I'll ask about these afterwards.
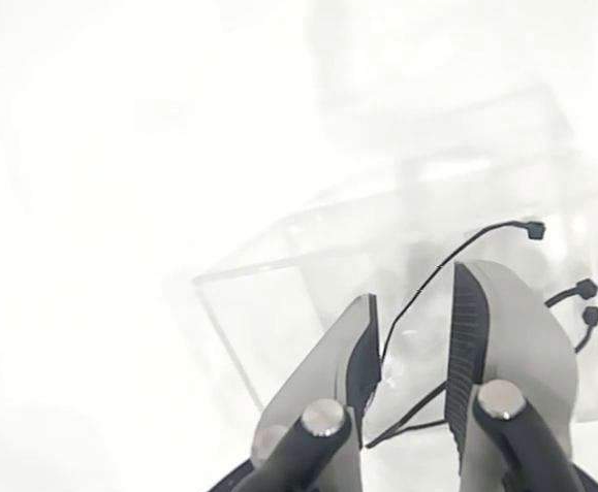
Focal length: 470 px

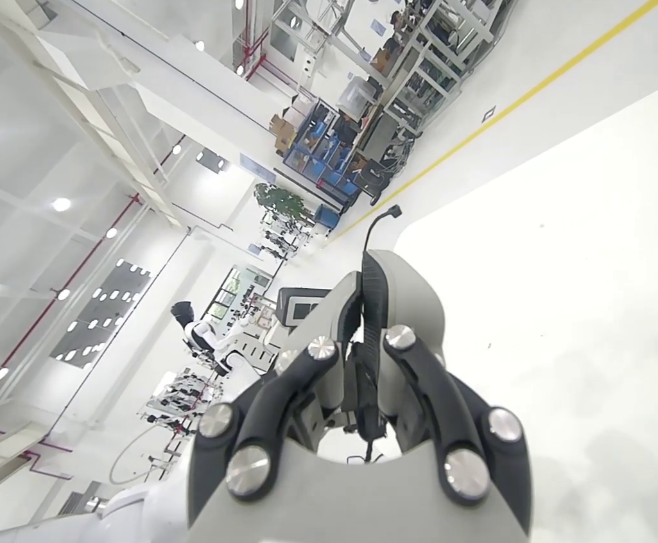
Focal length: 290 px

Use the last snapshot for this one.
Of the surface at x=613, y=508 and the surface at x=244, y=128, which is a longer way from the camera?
The surface at x=244, y=128.
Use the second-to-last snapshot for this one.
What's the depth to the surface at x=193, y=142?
Roughly 6.1 inches from the viewpoint.
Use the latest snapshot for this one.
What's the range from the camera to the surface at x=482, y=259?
19.5 inches.
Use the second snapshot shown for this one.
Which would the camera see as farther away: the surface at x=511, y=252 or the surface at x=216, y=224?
The surface at x=216, y=224.
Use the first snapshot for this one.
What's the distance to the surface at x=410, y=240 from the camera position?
Somewhere near 5.4 inches.
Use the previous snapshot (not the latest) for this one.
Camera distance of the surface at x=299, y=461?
Roughly 3.1 inches from the viewpoint.
